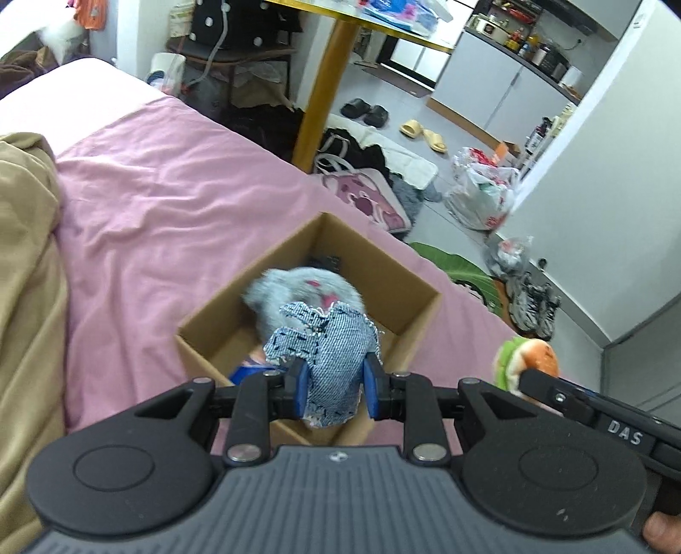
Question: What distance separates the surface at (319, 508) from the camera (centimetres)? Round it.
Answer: 5 cm.

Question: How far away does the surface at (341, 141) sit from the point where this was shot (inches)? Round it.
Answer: 44 in.

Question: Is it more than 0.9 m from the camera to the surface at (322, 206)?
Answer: No.

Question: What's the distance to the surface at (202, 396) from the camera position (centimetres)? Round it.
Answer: 8 cm.

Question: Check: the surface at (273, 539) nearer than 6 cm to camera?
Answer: Yes.

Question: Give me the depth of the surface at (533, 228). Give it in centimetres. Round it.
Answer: 114 cm.

